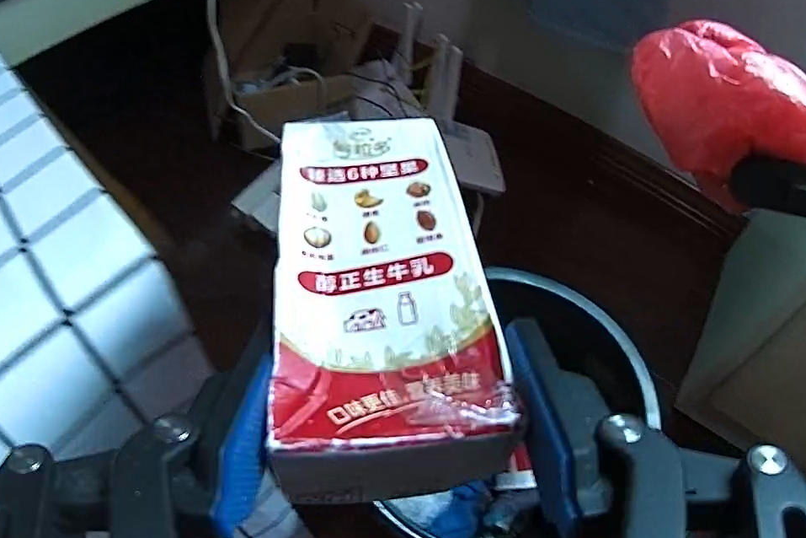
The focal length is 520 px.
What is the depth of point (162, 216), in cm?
73.5
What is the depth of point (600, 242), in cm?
77.4
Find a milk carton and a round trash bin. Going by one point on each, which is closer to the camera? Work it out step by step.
Milk carton: at (385, 291), depth ≈ 11.6 cm
Round trash bin: at (612, 350), depth ≈ 37.9 cm
Compare the depths: 11.6 < 37.9
Answer: milk carton
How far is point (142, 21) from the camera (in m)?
1.00
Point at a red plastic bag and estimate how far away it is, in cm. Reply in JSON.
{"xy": [730, 114], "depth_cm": 13.7}
